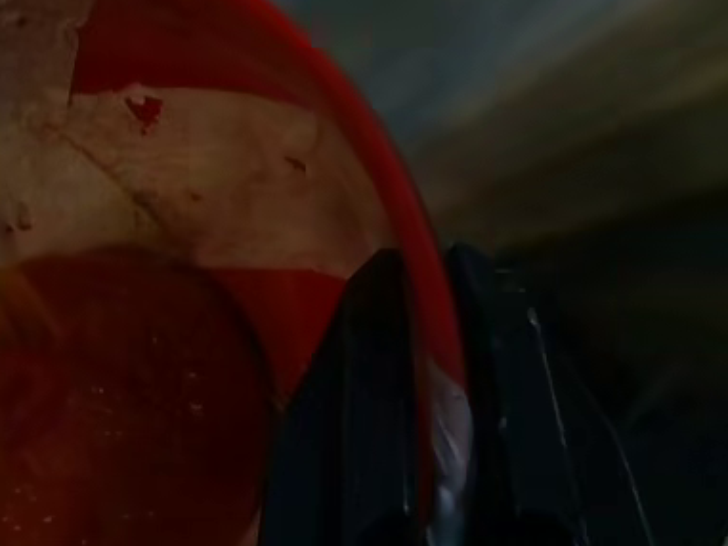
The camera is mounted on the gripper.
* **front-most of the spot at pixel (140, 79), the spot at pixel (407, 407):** the spot at pixel (407, 407)
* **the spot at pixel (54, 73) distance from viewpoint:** 12.2 cm
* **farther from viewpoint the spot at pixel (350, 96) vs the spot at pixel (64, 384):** the spot at pixel (64, 384)
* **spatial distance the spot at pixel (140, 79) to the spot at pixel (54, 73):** 1.3 cm
